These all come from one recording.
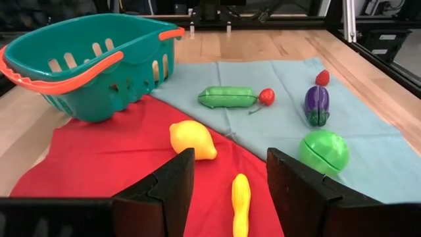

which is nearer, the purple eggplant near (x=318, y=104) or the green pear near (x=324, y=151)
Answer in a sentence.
The nearer one is the green pear.
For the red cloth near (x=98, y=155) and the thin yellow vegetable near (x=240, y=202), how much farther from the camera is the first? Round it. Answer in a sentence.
The red cloth near (x=98, y=155) is farther by 6 cm.
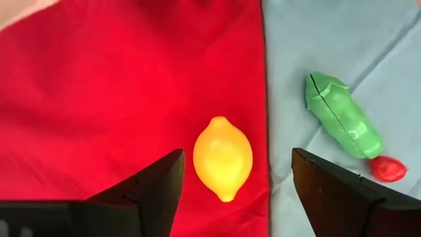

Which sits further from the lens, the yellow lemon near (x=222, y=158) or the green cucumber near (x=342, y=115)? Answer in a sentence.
The green cucumber, it's more distant.
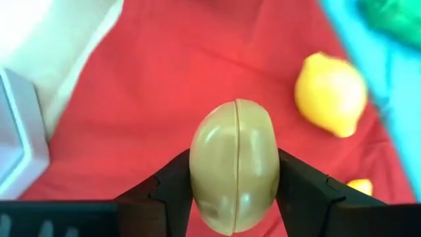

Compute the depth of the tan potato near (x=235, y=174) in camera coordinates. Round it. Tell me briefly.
Estimated at 8 cm.
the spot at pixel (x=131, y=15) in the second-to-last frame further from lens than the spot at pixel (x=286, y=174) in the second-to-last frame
Yes
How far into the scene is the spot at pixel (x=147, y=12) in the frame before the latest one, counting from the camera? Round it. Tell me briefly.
Somewhere near 17 cm.
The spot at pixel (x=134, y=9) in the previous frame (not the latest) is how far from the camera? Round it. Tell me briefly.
Maybe 16 cm.
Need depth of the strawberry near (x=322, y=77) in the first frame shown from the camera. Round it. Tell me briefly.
Around 37 cm.
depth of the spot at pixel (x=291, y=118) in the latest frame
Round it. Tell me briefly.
Approximately 16 cm.
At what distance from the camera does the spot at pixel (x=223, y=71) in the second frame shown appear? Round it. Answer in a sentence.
It's 18 cm away.
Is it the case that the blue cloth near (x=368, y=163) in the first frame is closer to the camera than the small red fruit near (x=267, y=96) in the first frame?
Yes
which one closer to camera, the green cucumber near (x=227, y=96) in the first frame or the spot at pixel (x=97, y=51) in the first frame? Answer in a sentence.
It's the green cucumber near (x=227, y=96) in the first frame.
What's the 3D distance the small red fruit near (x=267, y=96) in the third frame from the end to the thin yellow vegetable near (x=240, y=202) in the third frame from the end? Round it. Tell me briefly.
Around 18 cm.
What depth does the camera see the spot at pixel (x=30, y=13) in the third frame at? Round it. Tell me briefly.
Estimated at 17 cm.
